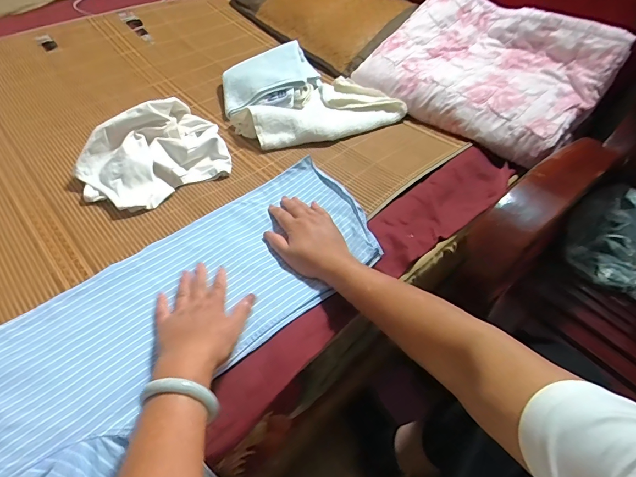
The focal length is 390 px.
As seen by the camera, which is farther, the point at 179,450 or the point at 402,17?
the point at 402,17

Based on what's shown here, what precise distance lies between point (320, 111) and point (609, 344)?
2.242 feet

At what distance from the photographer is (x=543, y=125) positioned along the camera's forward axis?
73.8cm

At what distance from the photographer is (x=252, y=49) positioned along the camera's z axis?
1.026m

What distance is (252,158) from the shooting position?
0.751 metres

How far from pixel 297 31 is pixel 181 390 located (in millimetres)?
981

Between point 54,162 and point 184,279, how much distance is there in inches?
15.21

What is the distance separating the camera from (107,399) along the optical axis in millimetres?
425

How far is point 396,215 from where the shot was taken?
64.4 cm

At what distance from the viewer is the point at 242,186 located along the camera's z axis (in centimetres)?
69.9

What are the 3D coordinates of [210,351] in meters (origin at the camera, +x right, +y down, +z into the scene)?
(-0.114, 0.120, 0.416)

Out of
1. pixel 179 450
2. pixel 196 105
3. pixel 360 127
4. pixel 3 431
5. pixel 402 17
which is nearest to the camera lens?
pixel 179 450

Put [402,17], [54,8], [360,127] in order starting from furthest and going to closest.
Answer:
[54,8] → [402,17] → [360,127]

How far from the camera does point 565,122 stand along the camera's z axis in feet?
2.433

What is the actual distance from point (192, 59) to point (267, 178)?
1.658ft

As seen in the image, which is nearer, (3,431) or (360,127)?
(3,431)

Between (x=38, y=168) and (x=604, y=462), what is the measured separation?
33.11 inches

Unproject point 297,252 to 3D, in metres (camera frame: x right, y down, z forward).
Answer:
(-0.031, 0.020, 0.569)

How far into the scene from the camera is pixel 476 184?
721mm

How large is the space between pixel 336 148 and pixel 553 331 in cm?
48.5

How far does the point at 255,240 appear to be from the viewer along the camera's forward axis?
60.9cm

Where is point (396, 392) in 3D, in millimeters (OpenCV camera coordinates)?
(170, 337, 879)

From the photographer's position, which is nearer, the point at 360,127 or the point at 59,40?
the point at 360,127
